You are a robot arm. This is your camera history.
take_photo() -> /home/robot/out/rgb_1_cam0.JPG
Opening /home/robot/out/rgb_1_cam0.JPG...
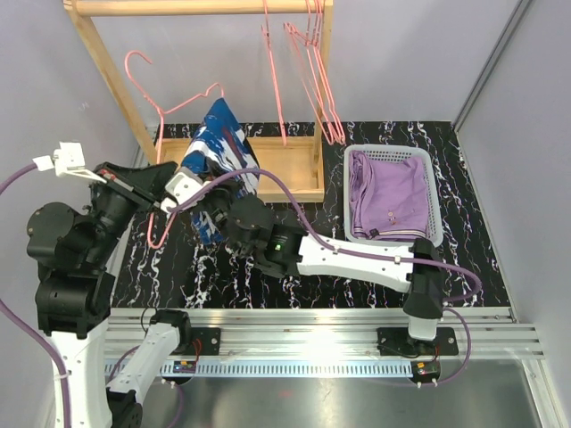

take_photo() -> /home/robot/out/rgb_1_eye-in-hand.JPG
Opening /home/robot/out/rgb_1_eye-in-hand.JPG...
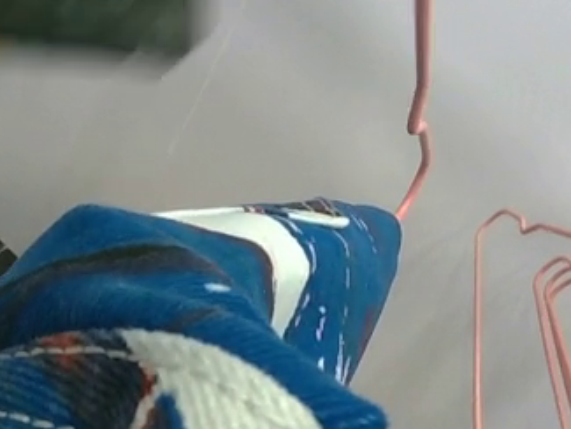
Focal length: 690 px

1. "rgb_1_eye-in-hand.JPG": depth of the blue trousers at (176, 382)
0.070 m
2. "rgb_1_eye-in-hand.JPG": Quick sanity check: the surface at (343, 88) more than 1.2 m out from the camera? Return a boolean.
false
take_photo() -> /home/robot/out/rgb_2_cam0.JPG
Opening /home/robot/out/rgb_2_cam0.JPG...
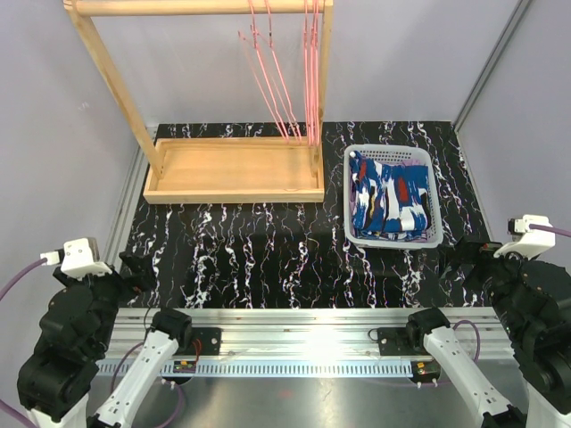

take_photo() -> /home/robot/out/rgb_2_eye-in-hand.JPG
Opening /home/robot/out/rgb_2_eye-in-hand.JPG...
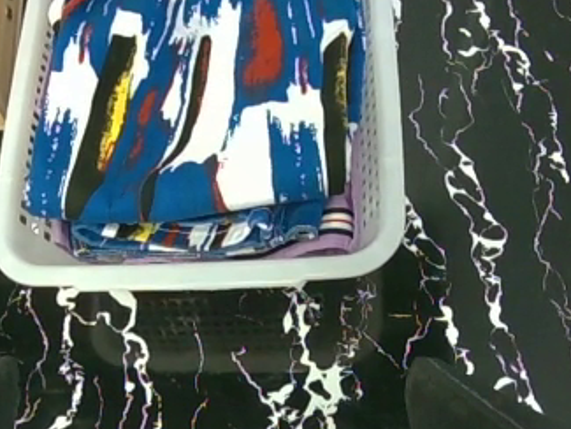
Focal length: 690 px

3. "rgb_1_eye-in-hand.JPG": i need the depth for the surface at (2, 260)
0.770 m
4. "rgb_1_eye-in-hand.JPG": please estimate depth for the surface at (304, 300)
0.161 m
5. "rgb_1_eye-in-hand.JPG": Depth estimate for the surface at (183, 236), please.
0.116 m
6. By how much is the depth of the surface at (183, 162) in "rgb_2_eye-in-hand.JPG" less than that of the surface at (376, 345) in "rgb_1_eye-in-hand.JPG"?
0.248 m
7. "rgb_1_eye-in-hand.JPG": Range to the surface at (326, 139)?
0.659 m
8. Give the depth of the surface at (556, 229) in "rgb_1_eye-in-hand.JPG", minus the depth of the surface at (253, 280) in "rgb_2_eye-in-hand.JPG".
0.207 m
